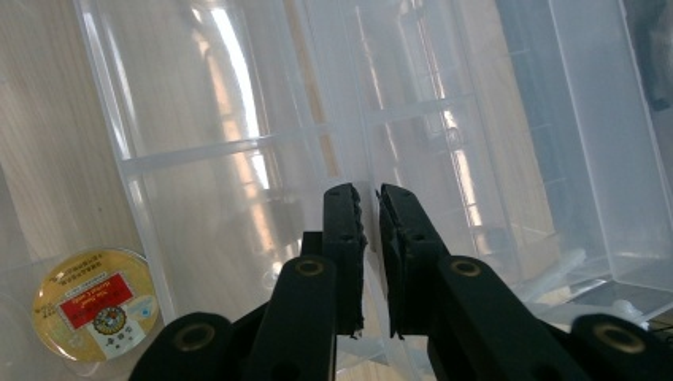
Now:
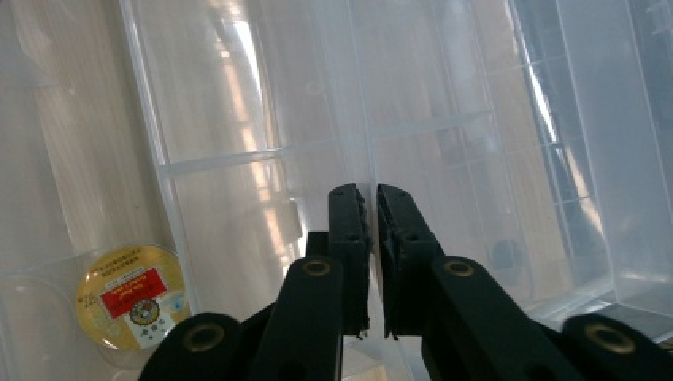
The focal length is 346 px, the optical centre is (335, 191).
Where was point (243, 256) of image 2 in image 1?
[217, 258]
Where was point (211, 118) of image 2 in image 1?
[180, 113]
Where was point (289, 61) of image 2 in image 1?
[261, 52]
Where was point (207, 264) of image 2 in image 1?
[178, 267]
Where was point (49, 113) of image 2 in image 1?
[0, 111]
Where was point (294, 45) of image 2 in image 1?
[266, 35]
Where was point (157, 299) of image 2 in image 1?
[123, 306]
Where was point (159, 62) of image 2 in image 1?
[122, 56]
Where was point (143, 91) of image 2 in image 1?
[105, 86]
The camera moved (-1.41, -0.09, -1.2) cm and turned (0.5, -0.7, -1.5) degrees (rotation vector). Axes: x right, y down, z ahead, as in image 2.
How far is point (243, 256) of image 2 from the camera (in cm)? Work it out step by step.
In image 1: (217, 258)
Lens distortion: small
Without the rotation = (217, 258) rotated by (-0.5, 0.7, 1.5) degrees = (220, 258)
Parallax in x = 220 - 243 = -23 px
Pixels from centre = 220 - 335 = -115 px
Depth = (focal length * move right - pixels from centre * move ahead) / parallax = (346 * (-1.41) - (-115) * (-1.2)) / (-23) = (-487.86 - 138) / (-23) = -625.86 / (-23) = 27.2 cm
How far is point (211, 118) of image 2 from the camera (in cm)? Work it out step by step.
In image 1: (180, 113)
Lens distortion: small
Without the rotation = (180, 113) rotated by (-0.5, 0.7, 1.5) degrees = (187, 113)
Parallax in x = 187 - 211 = -24 px
Pixels from centre = 187 - 335 = -148 px
Depth = (focal length * move right - pixels from centre * move ahead) / parallax = (346 * (-1.41) - (-148) * (-1.2)) / (-24) = (-487.86 - 177.6) / (-24) = -665.46 / (-24) = 27.7 cm
